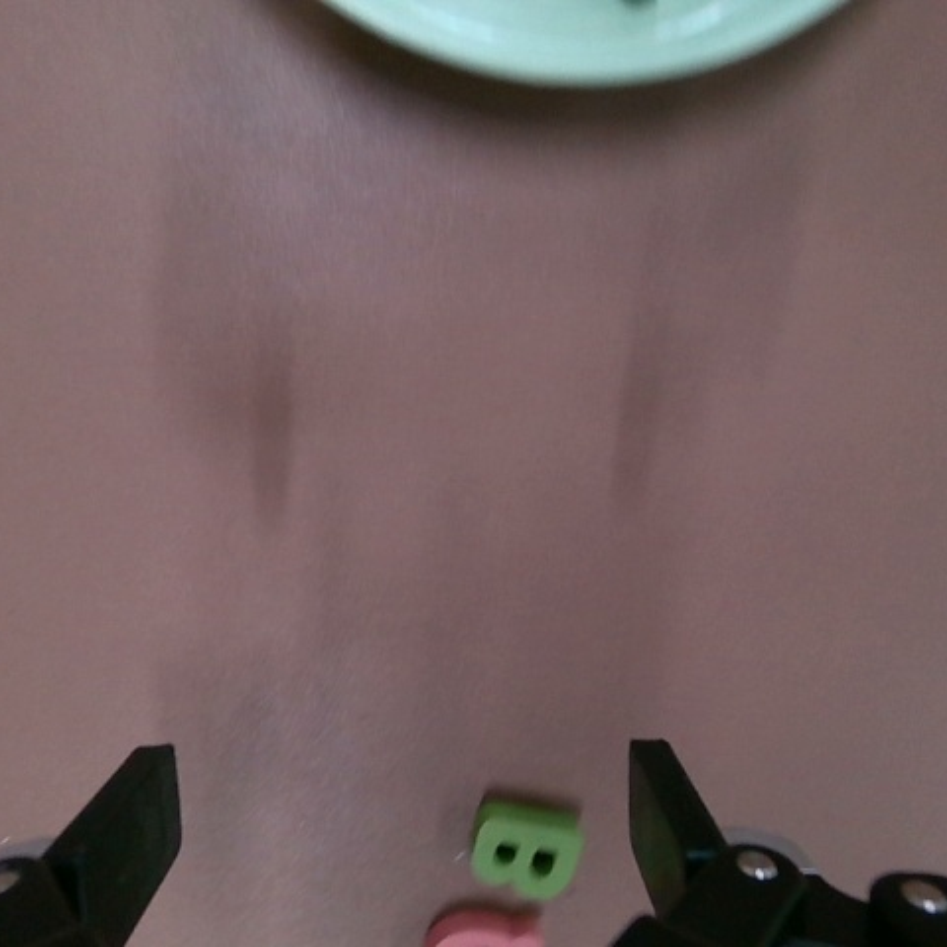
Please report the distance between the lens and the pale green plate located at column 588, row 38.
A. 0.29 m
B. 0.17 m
B
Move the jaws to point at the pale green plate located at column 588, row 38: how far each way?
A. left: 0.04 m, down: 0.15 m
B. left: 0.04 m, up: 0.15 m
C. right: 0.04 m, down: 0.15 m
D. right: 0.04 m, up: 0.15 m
D
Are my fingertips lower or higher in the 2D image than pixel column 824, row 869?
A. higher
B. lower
A
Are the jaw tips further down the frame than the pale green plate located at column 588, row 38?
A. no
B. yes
B
